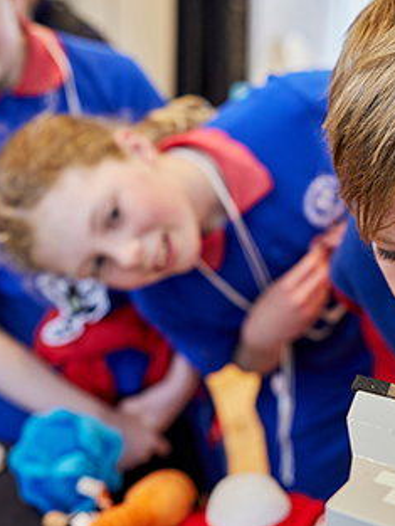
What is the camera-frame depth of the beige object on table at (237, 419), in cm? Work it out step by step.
Edges: (230, 363), (240, 473)
Real size across the view ~ 32.7 cm
Size in the image = sqrt((240 - 230)**2 + (473 - 363)**2) = 110 px
Focal length ~ 660 px
Depth = focal length * real size / size in the image = 660 * 32.7 / 110 = 196.2 cm
